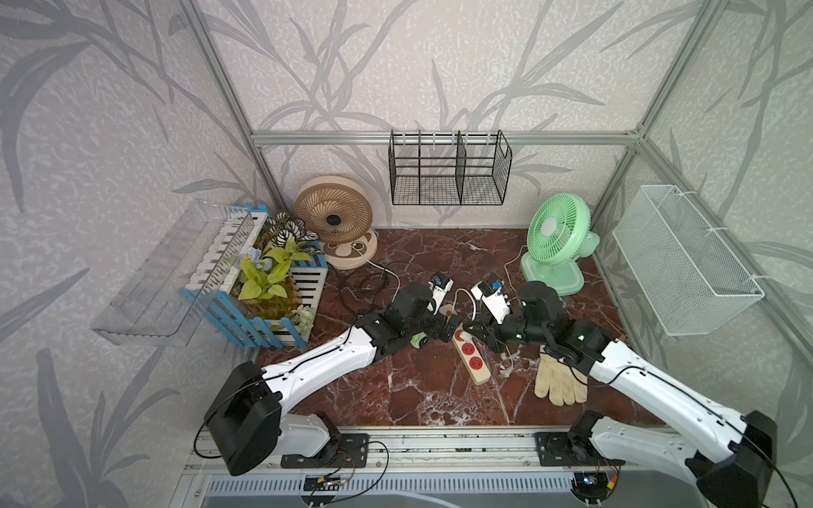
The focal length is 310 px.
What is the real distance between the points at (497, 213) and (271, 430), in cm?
103.2
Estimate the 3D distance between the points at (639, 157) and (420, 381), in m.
0.97
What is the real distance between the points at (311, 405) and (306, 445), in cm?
24.9
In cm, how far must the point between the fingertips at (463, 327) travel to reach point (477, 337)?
4.3
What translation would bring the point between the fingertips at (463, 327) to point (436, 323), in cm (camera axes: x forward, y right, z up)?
-0.2, -6.2, 1.0
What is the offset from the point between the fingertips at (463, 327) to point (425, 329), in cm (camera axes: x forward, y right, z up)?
-1.8, -8.8, 0.0
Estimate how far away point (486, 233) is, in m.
1.23
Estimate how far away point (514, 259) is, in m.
1.12
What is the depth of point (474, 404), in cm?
82.0
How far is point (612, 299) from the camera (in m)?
1.05
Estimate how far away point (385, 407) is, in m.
0.82
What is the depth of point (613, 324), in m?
0.97
